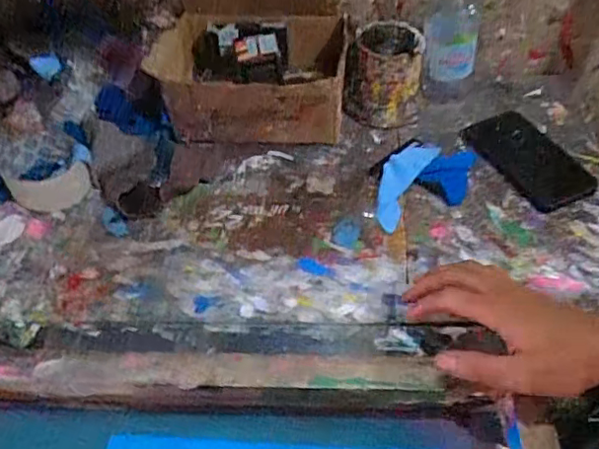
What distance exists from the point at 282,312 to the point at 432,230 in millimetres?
175

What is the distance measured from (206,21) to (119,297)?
354 mm

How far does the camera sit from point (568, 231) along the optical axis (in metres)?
0.556

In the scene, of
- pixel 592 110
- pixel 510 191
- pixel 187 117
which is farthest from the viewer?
pixel 592 110

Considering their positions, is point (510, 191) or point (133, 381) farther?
point (510, 191)

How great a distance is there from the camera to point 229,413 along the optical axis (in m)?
0.463

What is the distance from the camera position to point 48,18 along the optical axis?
2.150 ft

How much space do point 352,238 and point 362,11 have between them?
294 mm

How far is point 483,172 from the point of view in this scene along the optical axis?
0.616 meters

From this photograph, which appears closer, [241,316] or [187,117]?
[241,316]

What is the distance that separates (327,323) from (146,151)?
11.75 inches

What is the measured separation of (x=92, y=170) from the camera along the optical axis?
632 mm

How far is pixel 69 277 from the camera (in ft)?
1.863

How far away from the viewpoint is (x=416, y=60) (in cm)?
64.1

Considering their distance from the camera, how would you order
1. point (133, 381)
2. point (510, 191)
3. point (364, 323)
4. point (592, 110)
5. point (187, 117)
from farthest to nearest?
point (592, 110) → point (187, 117) → point (510, 191) → point (364, 323) → point (133, 381)

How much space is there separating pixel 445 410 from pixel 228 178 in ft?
1.111

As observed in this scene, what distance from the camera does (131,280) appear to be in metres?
0.557

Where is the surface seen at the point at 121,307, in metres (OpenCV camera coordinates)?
(-0.162, 0.076, 0.539)

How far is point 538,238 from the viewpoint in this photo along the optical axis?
1.814 feet

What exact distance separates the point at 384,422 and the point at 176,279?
23.8cm

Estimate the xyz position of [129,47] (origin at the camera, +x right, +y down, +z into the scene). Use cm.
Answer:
(-19.5, -20.5, 68.0)

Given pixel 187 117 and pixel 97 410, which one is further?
pixel 187 117

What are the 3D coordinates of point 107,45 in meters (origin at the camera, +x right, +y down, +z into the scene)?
(-0.220, -0.205, 0.676)
